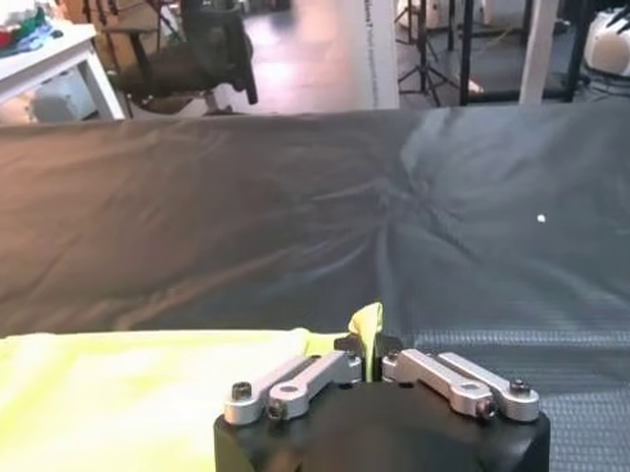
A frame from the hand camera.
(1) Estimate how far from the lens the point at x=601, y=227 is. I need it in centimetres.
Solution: 26.4
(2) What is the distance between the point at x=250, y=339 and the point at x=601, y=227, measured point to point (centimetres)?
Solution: 23.5
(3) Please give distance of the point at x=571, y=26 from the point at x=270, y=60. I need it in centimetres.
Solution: 220.2
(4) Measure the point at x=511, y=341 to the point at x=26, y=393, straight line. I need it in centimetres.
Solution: 26.0
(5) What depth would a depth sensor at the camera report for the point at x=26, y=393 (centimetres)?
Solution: 23.5
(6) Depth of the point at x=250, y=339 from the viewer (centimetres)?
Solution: 24.2
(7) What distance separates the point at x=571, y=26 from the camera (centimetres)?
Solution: 287.0
